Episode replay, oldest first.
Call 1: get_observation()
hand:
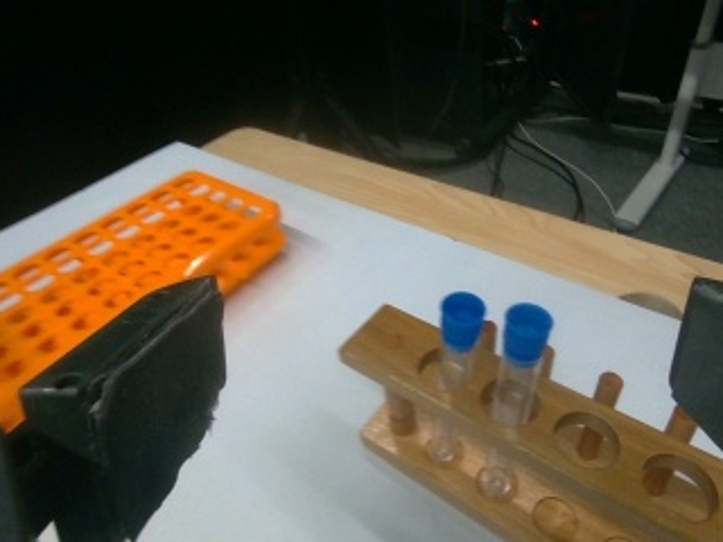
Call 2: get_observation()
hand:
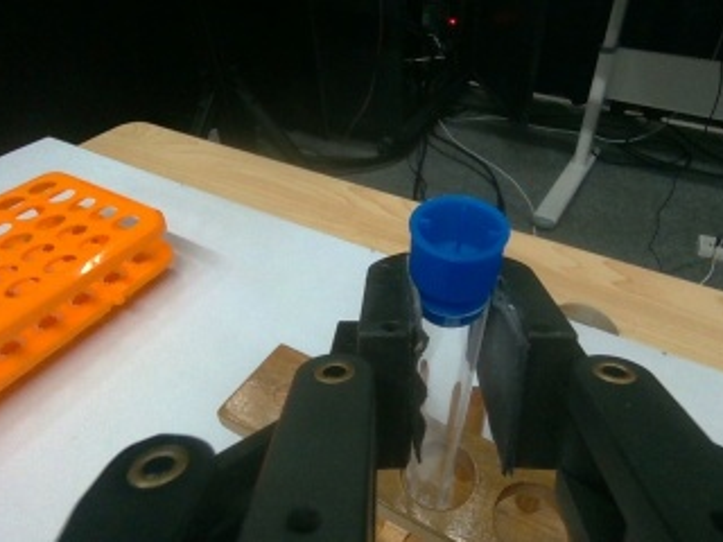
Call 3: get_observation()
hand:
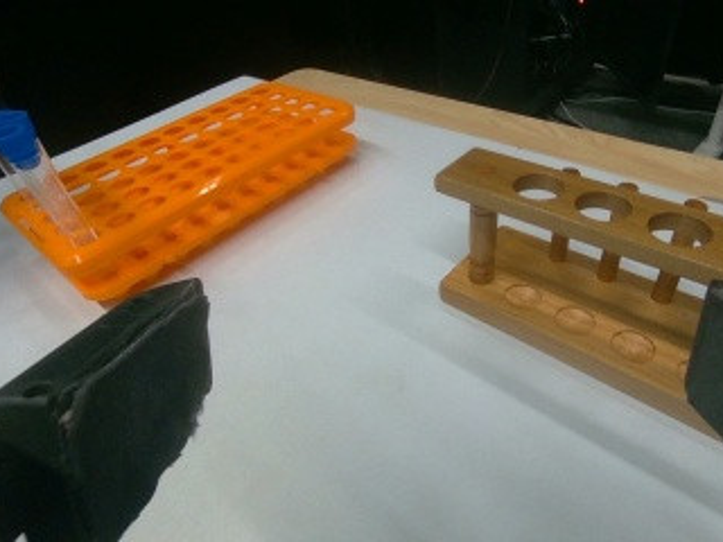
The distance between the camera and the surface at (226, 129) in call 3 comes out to sixteen inches.
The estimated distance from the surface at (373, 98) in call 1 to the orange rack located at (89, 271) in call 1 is fifty-four inches.
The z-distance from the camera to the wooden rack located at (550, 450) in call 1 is seven inches.
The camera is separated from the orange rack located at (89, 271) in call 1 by fourteen inches.
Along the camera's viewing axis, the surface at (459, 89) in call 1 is sixty inches out.
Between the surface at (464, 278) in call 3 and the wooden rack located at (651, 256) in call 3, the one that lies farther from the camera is the surface at (464, 278) in call 3.
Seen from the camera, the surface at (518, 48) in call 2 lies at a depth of fifty-eight inches.
